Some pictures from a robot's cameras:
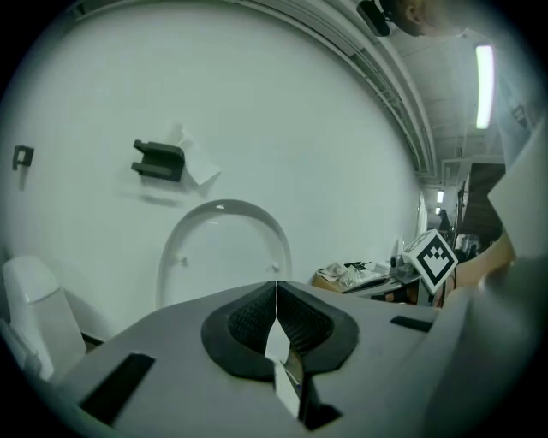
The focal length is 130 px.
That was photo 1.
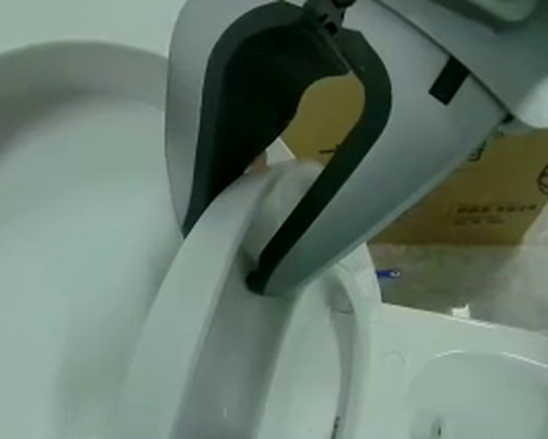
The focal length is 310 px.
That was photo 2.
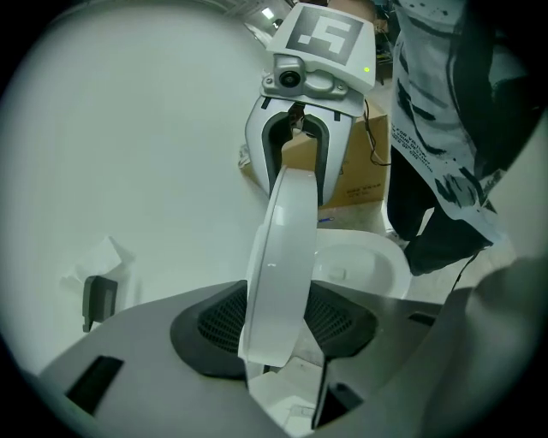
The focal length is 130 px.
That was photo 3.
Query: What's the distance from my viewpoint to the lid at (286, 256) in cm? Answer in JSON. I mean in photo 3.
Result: {"result_cm": 8.7}
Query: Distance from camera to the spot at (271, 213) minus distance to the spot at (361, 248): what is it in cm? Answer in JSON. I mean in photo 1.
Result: {"result_cm": -37.1}
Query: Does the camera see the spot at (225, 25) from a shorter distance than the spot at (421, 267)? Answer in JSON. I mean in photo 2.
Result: {"result": true}
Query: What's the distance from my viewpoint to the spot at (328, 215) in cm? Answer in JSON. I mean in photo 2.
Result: {"result_cm": 9.4}
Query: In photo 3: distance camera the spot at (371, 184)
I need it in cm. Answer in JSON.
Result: {"result_cm": 70.3}
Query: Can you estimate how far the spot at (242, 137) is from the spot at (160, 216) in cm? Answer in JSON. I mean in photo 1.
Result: {"result_cm": 44.8}
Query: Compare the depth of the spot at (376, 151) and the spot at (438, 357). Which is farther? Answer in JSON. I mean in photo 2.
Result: {"result": "spot at (438, 357)"}
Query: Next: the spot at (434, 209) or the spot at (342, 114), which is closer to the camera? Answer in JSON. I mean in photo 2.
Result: {"result": "spot at (342, 114)"}
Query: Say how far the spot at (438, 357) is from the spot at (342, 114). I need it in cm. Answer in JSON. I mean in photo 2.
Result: {"result_cm": 46.5}
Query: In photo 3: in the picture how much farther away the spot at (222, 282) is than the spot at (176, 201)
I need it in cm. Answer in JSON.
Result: {"result_cm": 13.3}
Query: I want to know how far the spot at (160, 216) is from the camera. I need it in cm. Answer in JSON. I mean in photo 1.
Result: {"result_cm": 38.8}
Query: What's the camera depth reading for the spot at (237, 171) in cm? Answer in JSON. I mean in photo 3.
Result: {"result_cm": 77.8}
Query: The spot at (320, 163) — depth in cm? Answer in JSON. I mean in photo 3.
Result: {"result_cm": 11.4}
